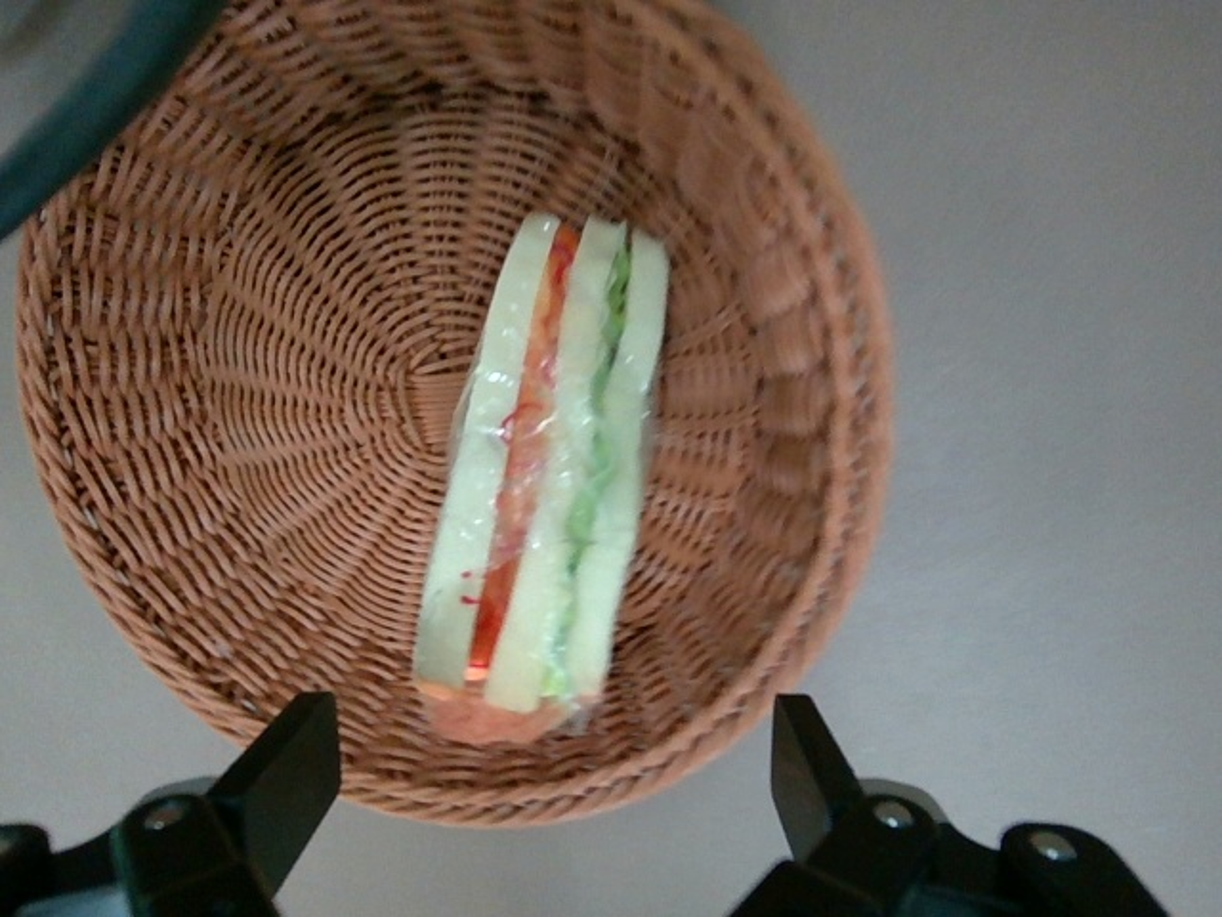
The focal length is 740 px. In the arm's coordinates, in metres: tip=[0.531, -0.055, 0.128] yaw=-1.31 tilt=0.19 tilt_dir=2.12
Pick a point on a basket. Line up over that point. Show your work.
Basket: at (230, 381)
Spot straight below the gripper: (598, 626)
Error right in the image ≈ -0.161 m
Error up in the image ≈ 0.060 m
Image right, in the arm's axes = (cos(yaw), sin(yaw)) = (cos(-1.31), sin(-1.31)) = (0.258, -0.966)
Image up, in the arm's axes = (-sin(yaw), cos(yaw)) = (0.966, 0.258)
Move = error right × image right + error up × image up = -0.161 × (0.258, -0.966) + 0.060 × (0.966, 0.258) = (0.016, 0.171) m
Goal = tip + move = (0.531, -0.055) + (0.016, 0.171) = (0.547, 0.116) m
Distance to move = √(0.016² + 0.171²) = 0.172 m
Already lined up (within 0.02 m)? 0.172 ≥ 0.02, so no
